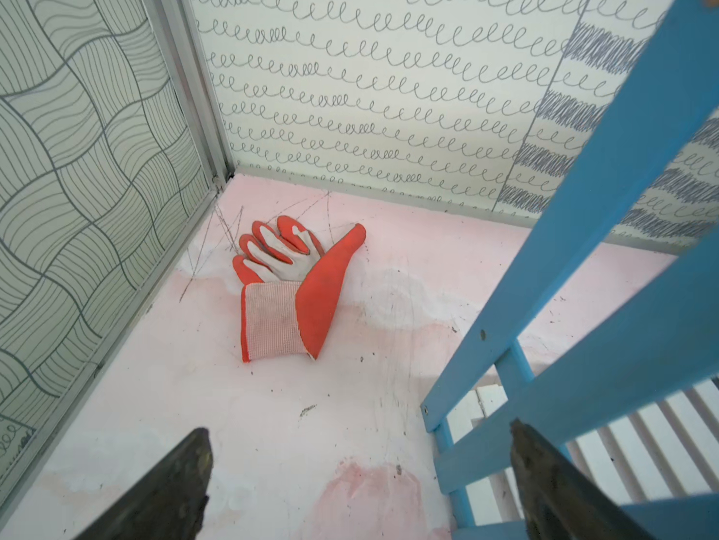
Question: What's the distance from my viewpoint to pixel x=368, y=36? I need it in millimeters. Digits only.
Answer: 325

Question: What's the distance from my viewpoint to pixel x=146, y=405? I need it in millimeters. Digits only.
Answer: 269

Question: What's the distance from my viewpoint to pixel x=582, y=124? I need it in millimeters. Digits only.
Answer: 342

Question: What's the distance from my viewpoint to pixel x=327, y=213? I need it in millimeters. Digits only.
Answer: 405

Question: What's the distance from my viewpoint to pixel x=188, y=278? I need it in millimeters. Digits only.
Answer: 341

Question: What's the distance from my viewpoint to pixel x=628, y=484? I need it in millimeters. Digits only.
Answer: 239

